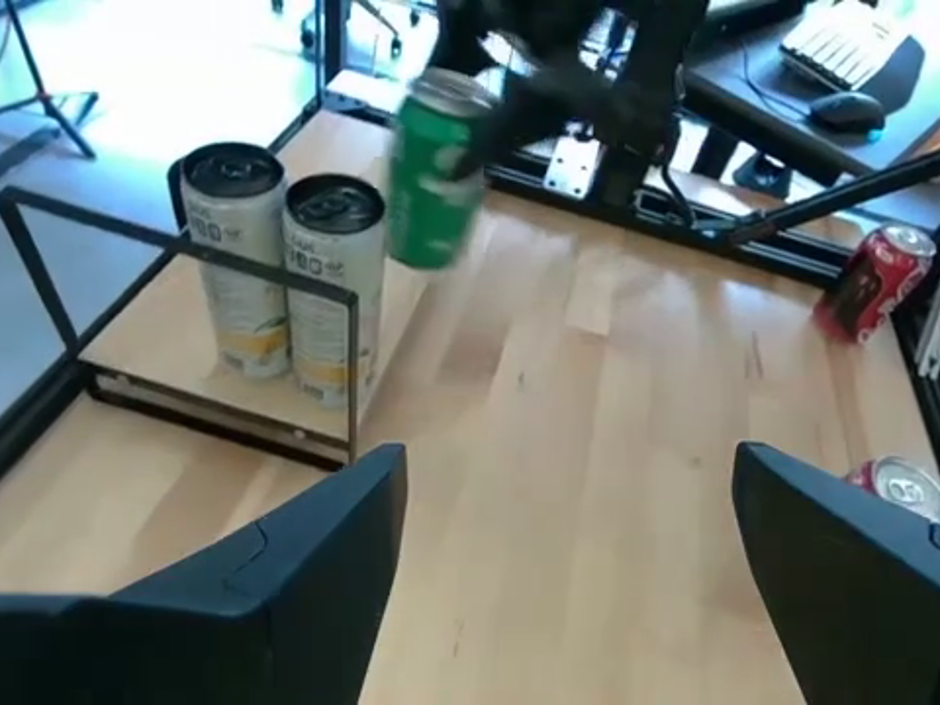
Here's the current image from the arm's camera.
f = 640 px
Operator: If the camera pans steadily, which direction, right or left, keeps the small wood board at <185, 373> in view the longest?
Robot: left
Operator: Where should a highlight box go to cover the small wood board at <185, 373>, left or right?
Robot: left
